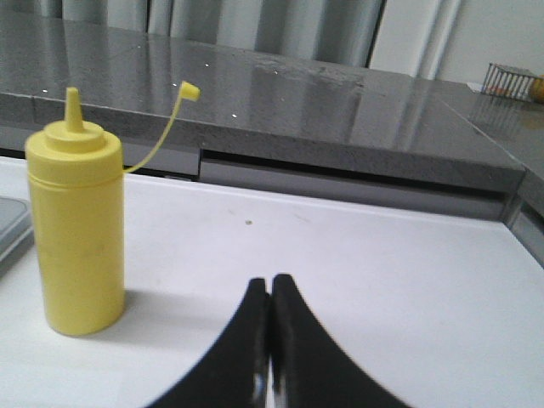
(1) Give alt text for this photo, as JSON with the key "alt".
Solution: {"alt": "A yellow squeeze bottle on a white surface, with a dark countertop behind it and a dark gripper in the foreground"}
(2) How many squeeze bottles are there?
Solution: There is one squeeze bottle.
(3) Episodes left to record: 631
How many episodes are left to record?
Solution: 631 episodes
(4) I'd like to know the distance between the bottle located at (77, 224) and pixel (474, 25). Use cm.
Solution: 108.6
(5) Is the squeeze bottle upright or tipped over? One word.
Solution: Upright
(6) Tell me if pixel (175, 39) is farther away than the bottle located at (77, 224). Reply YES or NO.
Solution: YES
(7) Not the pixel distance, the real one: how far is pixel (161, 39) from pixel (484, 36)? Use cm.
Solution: 80.8
